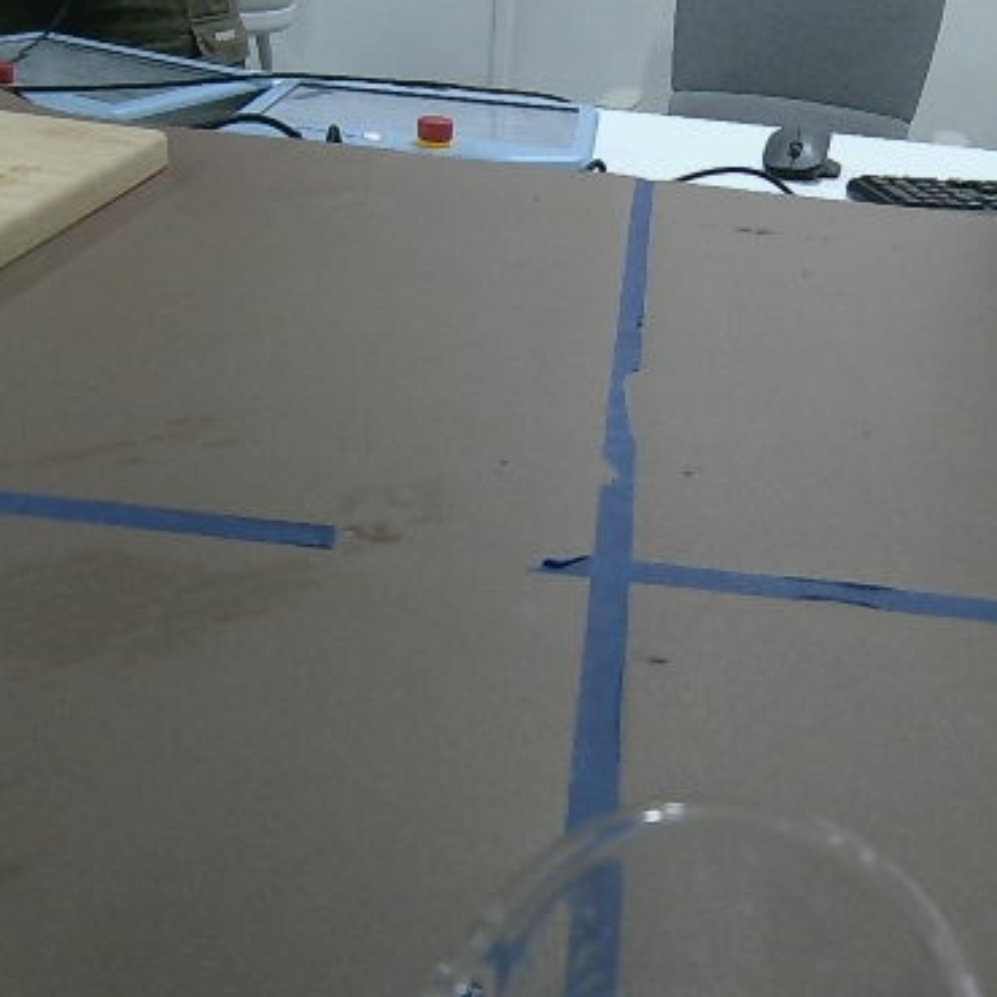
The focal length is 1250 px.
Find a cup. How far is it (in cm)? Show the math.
Location: (688, 944)
Opposite edges: (464, 944), (957, 944)
Apparent size = 957 - 464 = 493 px
Physical size: about 8.7 cm
Depth = focal length * physical size / apparent size = 1250 * 8.7 / 493 = 22.1 cm
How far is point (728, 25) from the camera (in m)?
2.098
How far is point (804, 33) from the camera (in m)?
2.082
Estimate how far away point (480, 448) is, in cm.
37.5
